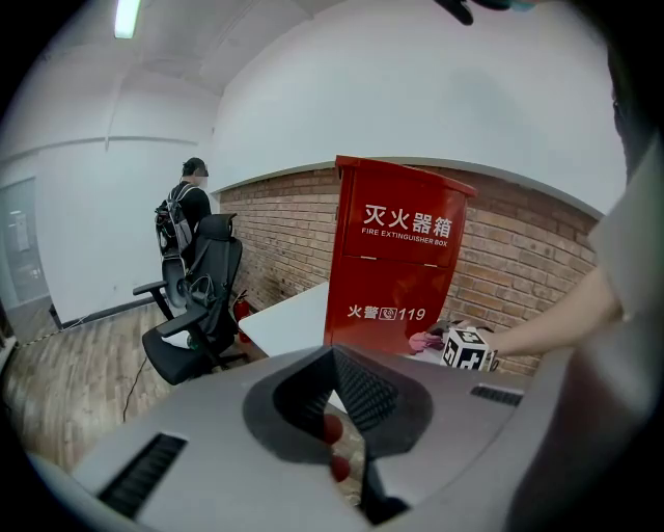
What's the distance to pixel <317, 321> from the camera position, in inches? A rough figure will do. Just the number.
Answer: 24
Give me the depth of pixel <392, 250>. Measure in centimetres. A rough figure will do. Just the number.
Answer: 35
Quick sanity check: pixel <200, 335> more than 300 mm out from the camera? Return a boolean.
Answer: true
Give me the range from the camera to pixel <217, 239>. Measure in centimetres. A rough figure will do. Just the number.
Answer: 87
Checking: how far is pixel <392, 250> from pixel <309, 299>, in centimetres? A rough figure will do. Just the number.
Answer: 51
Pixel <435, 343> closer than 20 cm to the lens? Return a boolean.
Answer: false
